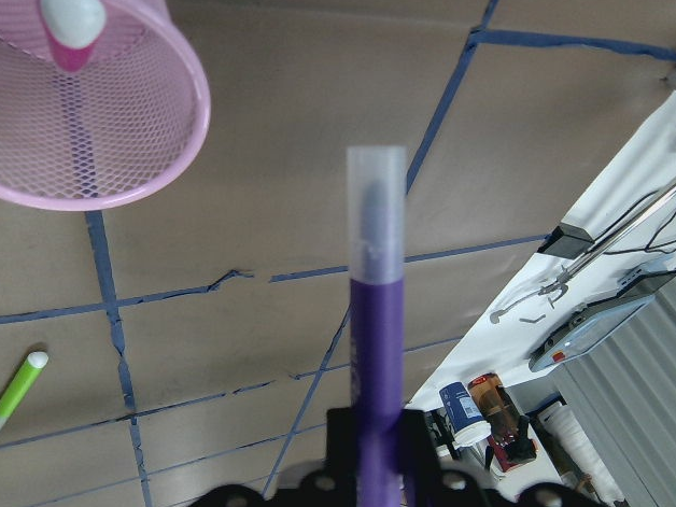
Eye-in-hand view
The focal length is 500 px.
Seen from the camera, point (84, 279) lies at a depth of 37.3 centimetres.
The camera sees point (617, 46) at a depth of 37.0 centimetres.
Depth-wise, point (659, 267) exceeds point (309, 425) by 21.0 centimetres.
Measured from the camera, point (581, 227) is 75.4 centimetres away.
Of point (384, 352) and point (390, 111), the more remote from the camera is point (390, 111).
